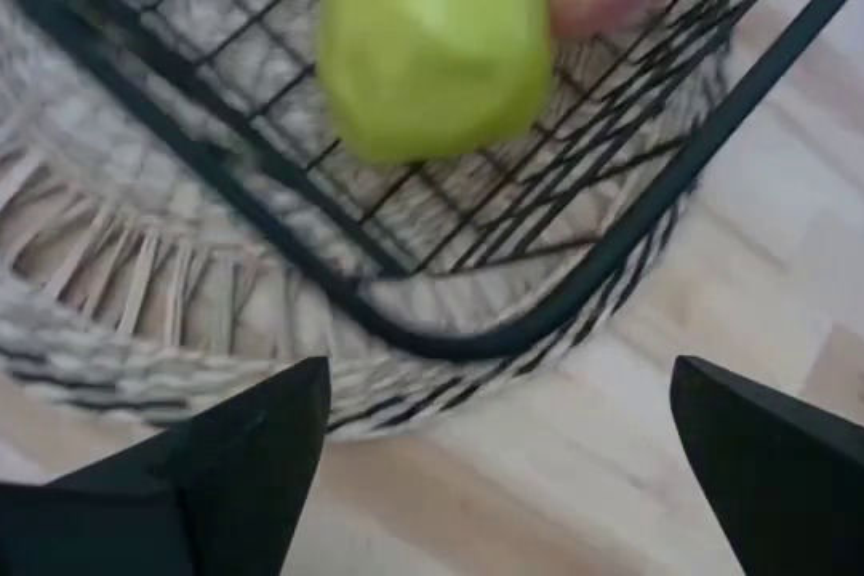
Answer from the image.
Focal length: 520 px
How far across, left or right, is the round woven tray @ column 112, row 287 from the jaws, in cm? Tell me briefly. Roughly 13.3 cm to the left.
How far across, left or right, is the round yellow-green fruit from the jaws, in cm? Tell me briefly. Roughly 1.6 cm to the left.
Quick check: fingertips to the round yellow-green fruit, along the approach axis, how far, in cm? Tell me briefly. Around 7.2 cm forward.
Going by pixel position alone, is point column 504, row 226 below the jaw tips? No.
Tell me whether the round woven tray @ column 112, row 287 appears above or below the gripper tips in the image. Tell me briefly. The round woven tray @ column 112, row 287 appears above the gripper tips in the image.
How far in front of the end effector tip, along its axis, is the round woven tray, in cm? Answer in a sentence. That'd be 7.9 cm.
